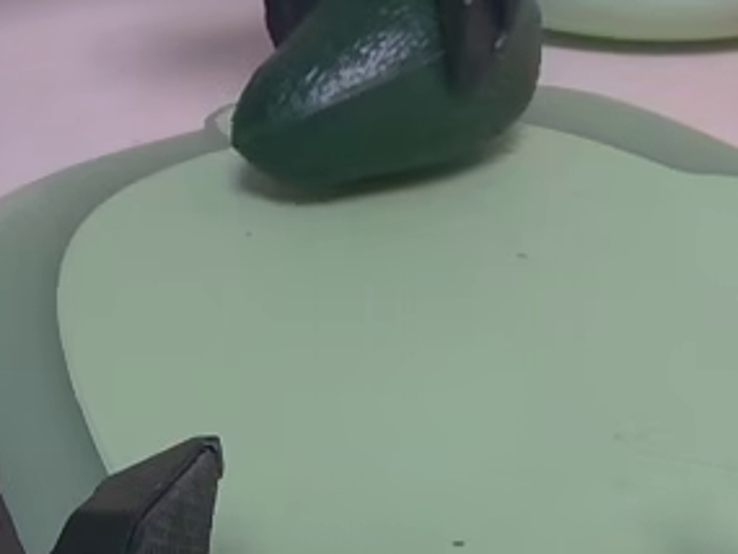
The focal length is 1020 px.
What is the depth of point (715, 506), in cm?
18.0
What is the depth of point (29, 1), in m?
0.39
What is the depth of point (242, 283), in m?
0.23
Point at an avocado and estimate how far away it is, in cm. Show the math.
Pixel: (353, 102)
Endpoints: (317, 6), (471, 160)
Size in pixels = √((471 - 317)² + (160 - 6)²) = 218 px
Real size ≈ 5.6 cm
Distance from the camera = focal length × real size / size in pixels = 1020 × 5.6 / 218 = 26.2 cm
